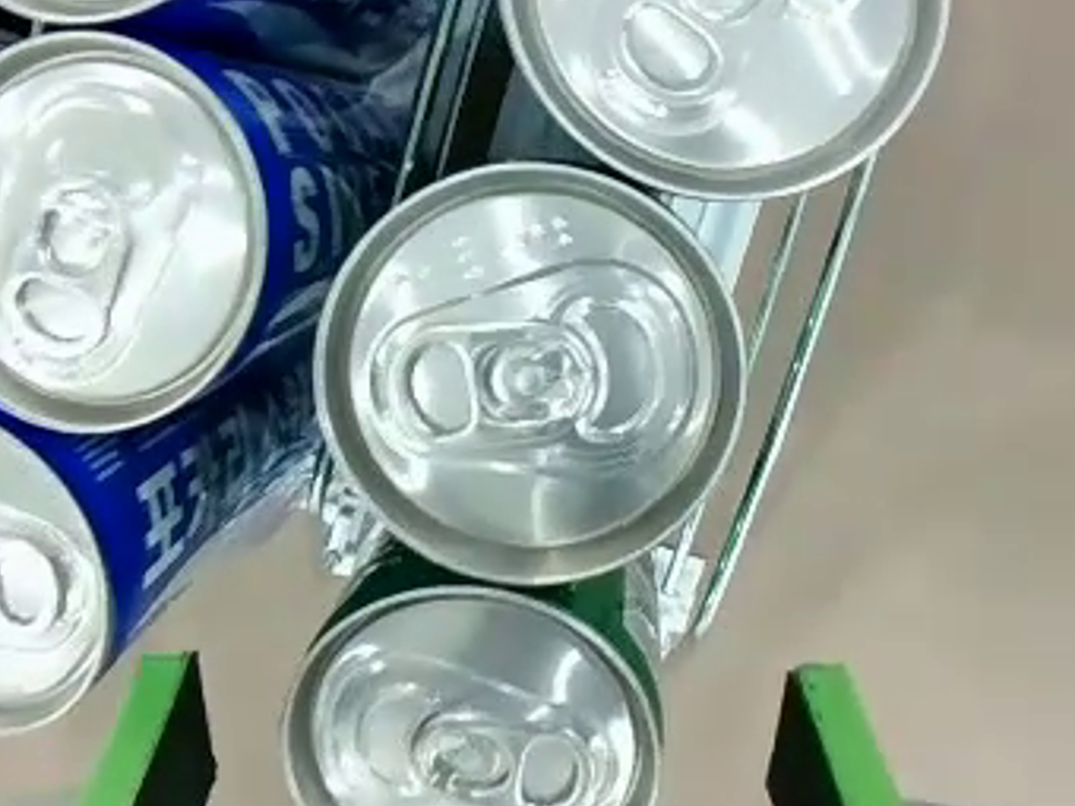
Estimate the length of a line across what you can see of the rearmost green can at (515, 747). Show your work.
Actual span ≈ 5.2 cm
Edges: (286, 747), (656, 747)
Apparent span = 656 - 286 = 370 px
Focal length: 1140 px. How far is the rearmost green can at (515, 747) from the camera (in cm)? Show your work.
Distance = focal length * actual span / apparent span = 1140 * 5.2 / 370 = 16.0 cm
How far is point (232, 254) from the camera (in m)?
0.141
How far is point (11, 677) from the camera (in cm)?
15.9
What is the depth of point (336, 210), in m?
0.169
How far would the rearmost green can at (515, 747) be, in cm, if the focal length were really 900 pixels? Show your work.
Distance = focal length * actual span / apparent span = 900 * 5.2 / 370 = 12.6 cm
